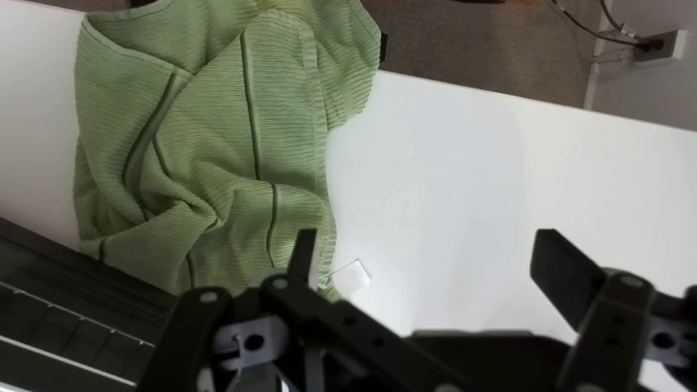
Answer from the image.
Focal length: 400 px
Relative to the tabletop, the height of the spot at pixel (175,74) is 0.025 m.
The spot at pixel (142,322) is 0.073 m above the tabletop.
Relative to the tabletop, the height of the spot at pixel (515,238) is 0.000 m.
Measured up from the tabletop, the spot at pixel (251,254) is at 0.027 m.
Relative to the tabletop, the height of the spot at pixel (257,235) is 0.027 m.
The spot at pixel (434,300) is 0.000 m above the tabletop.
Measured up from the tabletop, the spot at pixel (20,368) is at 0.206 m.
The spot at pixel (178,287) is 0.020 m above the tabletop.
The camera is 0.425 m above the tabletop.
